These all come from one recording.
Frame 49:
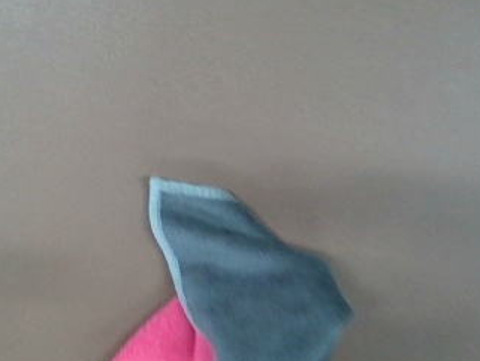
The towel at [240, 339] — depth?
Along the camera's viewing axis, the towel at [240, 339] is 30.9cm out.
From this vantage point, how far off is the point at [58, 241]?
The picture puts the point at [58, 241] at a depth of 32.5cm.
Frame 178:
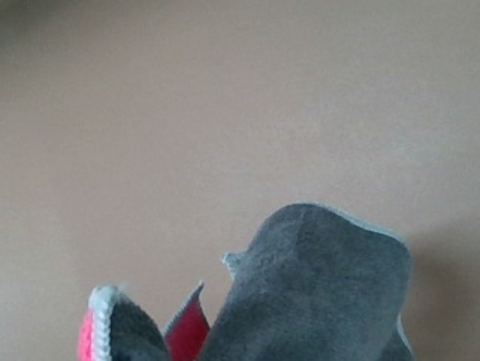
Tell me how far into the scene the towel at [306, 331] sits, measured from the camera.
The towel at [306, 331] appears at a camera distance of 19.3cm.
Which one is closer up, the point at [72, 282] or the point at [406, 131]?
The point at [72, 282] and the point at [406, 131] differ in depth, and the closer of them is the point at [406, 131].
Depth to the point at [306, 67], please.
The camera sees the point at [306, 67] at a depth of 52.0cm.
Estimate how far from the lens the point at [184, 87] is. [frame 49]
The range from the camera to the point at [184, 87] is 31.8cm.
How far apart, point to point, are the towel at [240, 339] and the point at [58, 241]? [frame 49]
The straight-line distance between the towel at [240, 339] and the point at [58, 241] is 11.7cm.
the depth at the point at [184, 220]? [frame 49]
The depth of the point at [184, 220] is 32.5cm.
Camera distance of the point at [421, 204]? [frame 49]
The picture puts the point at [421, 204] at a depth of 33.9cm.
